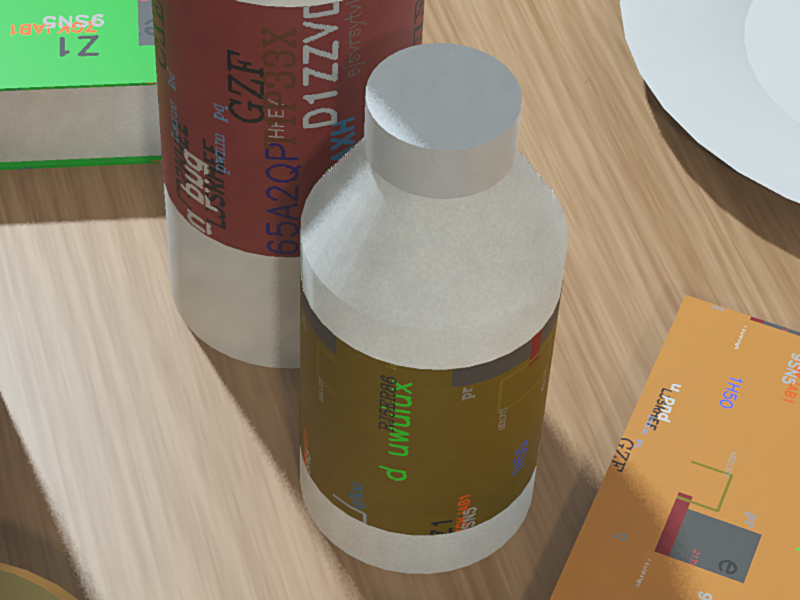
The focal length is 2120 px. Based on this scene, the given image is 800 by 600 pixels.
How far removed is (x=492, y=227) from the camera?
1.349 feet

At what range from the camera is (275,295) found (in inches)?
19.53

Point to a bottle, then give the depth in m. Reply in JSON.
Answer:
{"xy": [428, 318], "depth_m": 0.414}

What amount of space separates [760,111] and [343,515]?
7.00 inches

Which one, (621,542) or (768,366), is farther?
(768,366)

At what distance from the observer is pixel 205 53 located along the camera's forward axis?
44.6 cm

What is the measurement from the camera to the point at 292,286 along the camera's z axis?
0.49 meters

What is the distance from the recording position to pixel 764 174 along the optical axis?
546 mm

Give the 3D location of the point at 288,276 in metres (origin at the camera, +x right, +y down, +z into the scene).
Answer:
(-0.026, -0.005, 0.491)

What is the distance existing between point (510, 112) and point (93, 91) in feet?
0.57

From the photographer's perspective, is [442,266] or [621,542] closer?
[442,266]

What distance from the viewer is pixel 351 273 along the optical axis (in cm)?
41.7

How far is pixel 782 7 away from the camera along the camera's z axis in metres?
0.61

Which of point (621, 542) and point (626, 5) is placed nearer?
point (621, 542)

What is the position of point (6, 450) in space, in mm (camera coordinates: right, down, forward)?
(-92, 35, 496)

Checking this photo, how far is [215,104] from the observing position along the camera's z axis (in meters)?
0.46

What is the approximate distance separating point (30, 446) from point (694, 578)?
0.516ft

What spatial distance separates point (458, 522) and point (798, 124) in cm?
17.3
